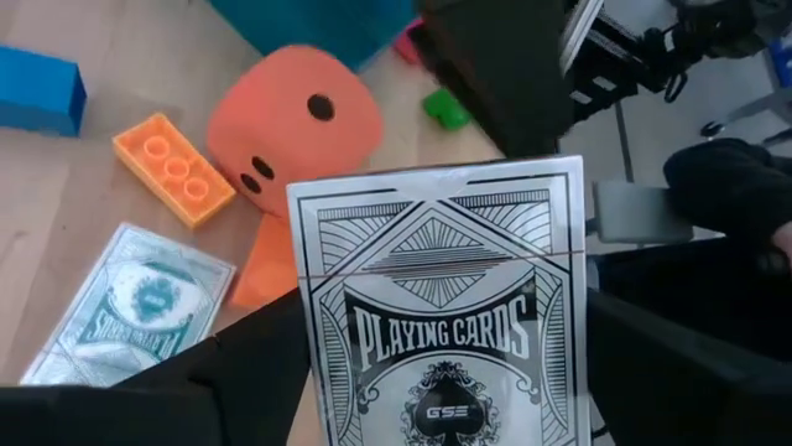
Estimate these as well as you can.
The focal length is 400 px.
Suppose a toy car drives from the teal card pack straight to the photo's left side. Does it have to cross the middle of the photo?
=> no
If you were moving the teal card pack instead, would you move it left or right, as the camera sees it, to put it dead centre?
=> right
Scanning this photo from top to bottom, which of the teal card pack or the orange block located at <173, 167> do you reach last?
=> the teal card pack
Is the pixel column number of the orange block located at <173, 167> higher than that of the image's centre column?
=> no
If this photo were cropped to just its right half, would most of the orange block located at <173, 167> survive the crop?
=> no
